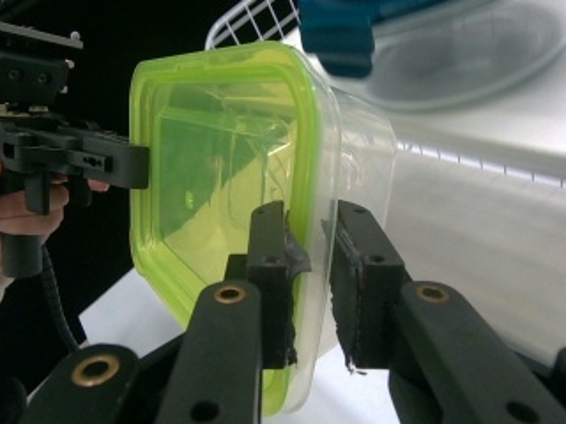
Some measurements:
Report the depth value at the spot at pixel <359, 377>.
13.1 inches.
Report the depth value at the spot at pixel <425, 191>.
16.6 inches.
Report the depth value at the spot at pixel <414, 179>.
17.4 inches.
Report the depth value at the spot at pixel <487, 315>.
12.2 inches.
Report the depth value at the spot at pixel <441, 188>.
16.4 inches.
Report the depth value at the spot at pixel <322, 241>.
3.7 inches.
